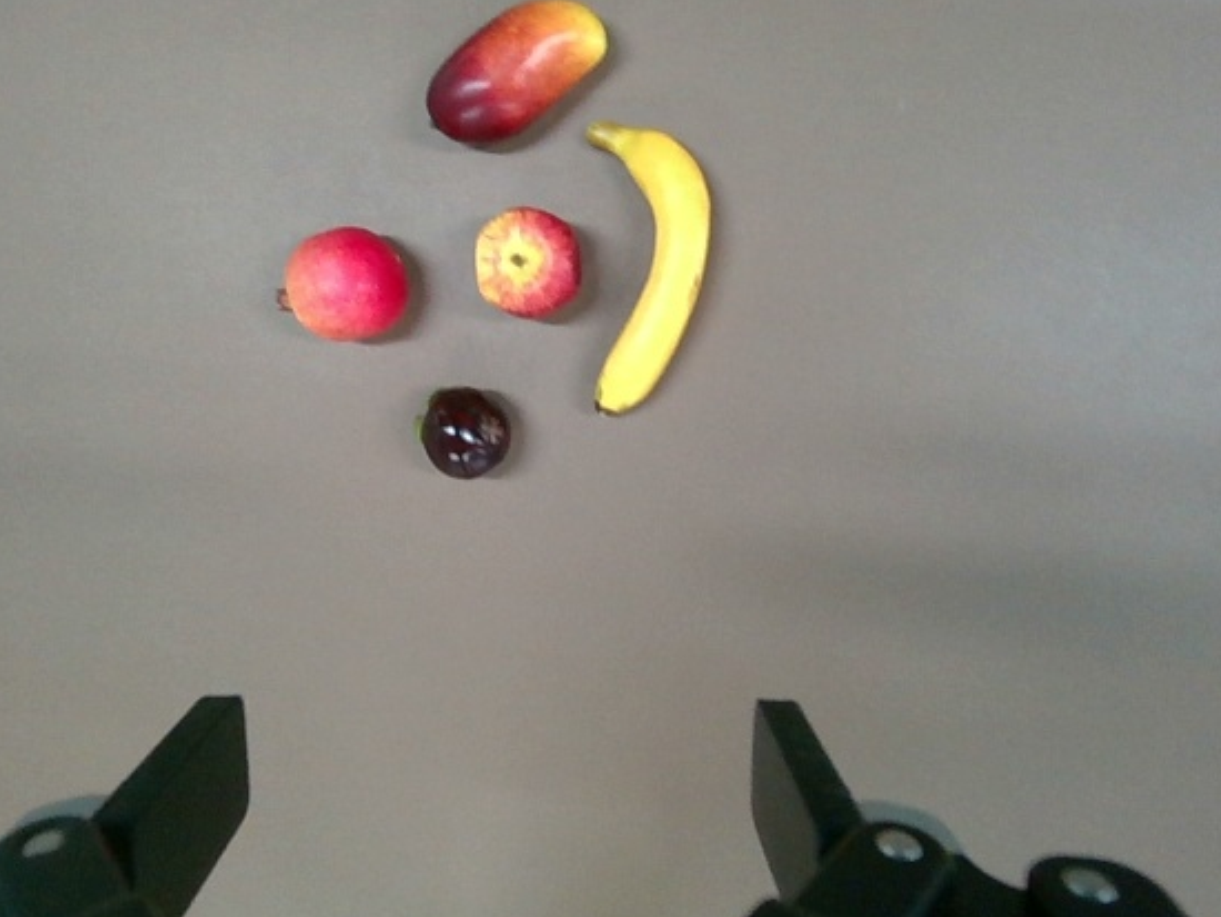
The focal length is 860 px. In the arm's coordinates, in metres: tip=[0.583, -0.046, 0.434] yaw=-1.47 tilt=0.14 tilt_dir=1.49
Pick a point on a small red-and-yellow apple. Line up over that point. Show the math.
Small red-and-yellow apple: pixel (529, 252)
Going straight down, the gripper lands at: (629, 467)
Gap right in the image ≈ -0.055 m
Gap up in the image ≈ 0.141 m
Image right, in the arm's axes = (cos(yaw), sin(yaw)) = (cos(-1.47), sin(-1.47)) = (0.101, -0.995)
Image up, in the arm's axes = (-sin(yaw), cos(yaw)) = (0.995, 0.101)
Move = gap right × image right + gap up × image up = -0.055 × (0.101, -0.995) + 0.141 × (0.995, 0.101) = (0.135, 0.069) m
Target = tip + move = (0.583, -0.046) + (0.135, 0.069) = (0.718, 0.023) m
Length of the move = √(0.135² + 0.069²) = 0.152 m
Lined up before the move (within 0.02 m)? 0.152 ≥ 0.02, so no
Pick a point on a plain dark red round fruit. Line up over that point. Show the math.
Plain dark red round fruit: pixel (465, 429)
Going straight down, the gripper lands at: (629, 467)
Gap right in the image ≈ -0.102 m
Gap up in the image ≈ 0.030 m
Image right, in the arm's axes = (cos(yaw), sin(yaw)) = (cos(-1.47), sin(-1.47)) = (0.101, -0.995)
Image up, in the arm's axes = (-sin(yaw), cos(yaw)) = (0.995, 0.101)
Move = gap right × image right + gap up × image up = -0.102 × (0.101, -0.995) + 0.030 × (0.995, 0.101) = (0.020, 0.105) m
Target = tip + move = (0.583, -0.046) + (0.020, 0.105) = (0.603, 0.059) m
Length of the move = √(0.020² + 0.105²) = 0.107 m
Lined up before the move (within 0.02 m)? 0.107 ≥ 0.02, so no
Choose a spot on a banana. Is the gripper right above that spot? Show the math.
Banana: pixel (662, 165)
Going straight down, the gripper lands at: (629, 467)
Gap right in the image ≈ 0.026 m
Gap up in the image ≈ 0.195 m
Image right, in the arm's axes = (cos(yaw), sin(yaw)) = (cos(-1.47), sin(-1.47)) = (0.101, -0.995)
Image up, in the arm's axes = (-sin(yaw), cos(yaw)) = (0.995, 0.101)
Move = gap right × image right + gap up × image up = 0.026 × (0.101, -0.995) + 0.195 × (0.995, 0.101) = (0.197, -0.006) m
Target = tip + move = (0.583, -0.046) + (0.197, -0.006) = (0.780, -0.052) m
Length of the move = √(0.197² + (-0.006)²) = 0.197 m
Lined up (within 0.02 m)? 0.197 ≥ 0.02, so no
